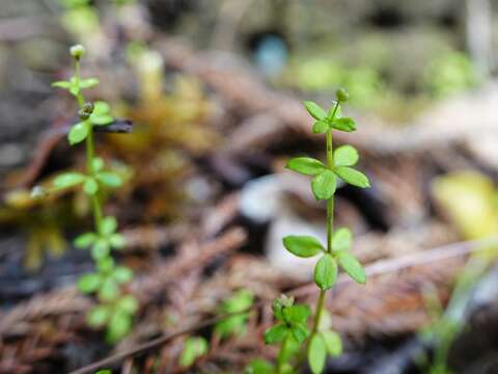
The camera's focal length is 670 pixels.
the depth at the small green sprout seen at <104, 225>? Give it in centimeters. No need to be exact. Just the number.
19
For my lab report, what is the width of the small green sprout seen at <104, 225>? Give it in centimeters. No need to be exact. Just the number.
2
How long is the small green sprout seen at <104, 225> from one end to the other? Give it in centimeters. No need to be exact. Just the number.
9
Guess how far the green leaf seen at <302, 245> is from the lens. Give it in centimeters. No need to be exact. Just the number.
16
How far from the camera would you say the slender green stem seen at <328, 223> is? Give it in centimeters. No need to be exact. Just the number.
16
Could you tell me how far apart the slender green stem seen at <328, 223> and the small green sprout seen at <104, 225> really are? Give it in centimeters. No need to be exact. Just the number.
7
